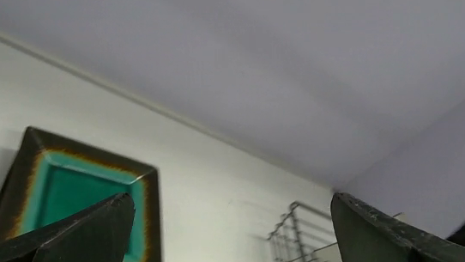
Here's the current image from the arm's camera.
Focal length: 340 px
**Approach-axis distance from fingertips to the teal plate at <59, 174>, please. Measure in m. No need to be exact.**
0.19 m

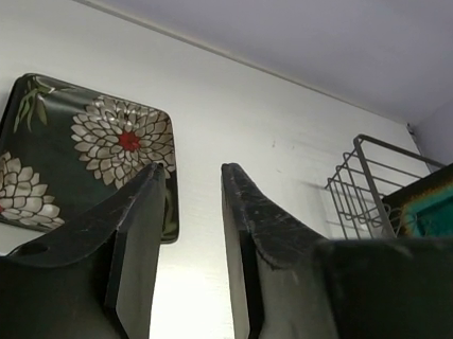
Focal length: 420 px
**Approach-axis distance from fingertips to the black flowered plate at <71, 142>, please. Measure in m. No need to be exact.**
0.19 m

